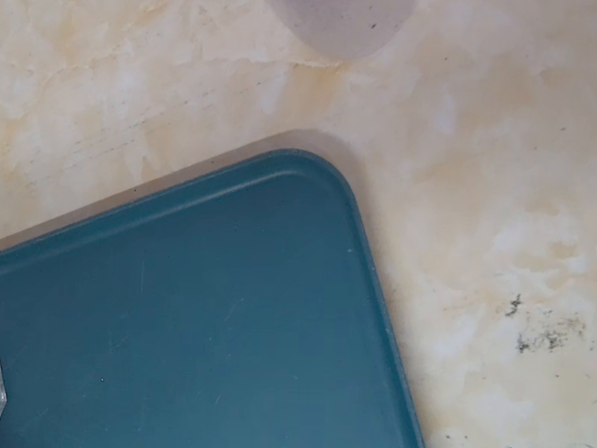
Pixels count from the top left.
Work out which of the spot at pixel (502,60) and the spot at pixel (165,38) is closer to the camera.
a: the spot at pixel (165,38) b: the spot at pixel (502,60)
b
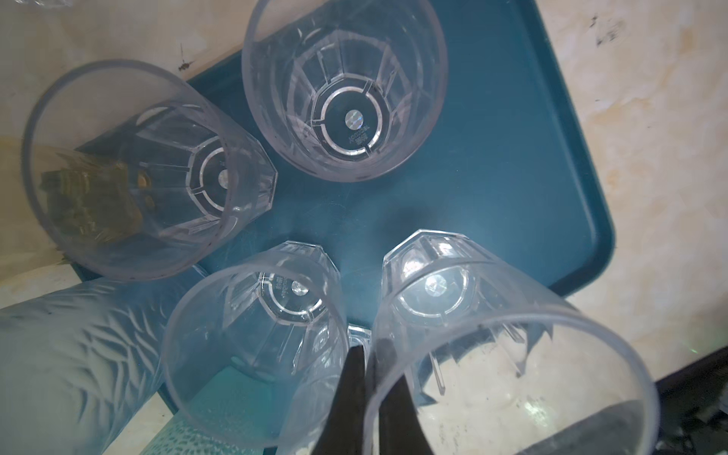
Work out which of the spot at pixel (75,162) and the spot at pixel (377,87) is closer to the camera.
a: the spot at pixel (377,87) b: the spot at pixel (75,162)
b
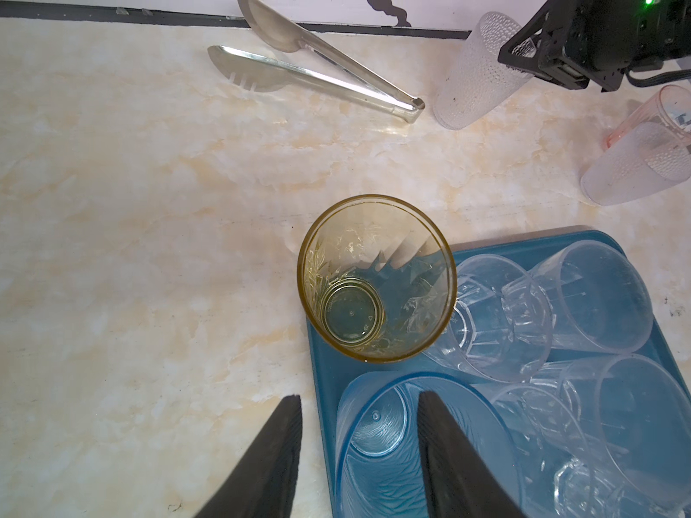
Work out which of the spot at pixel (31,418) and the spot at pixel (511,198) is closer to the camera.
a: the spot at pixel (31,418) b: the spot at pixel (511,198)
a
